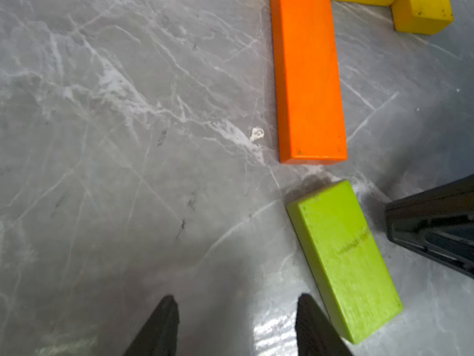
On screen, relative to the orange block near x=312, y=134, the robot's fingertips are lower.
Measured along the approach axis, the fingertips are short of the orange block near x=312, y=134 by 6 centimeters.
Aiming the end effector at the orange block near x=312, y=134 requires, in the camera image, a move up.
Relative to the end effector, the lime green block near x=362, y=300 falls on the right.
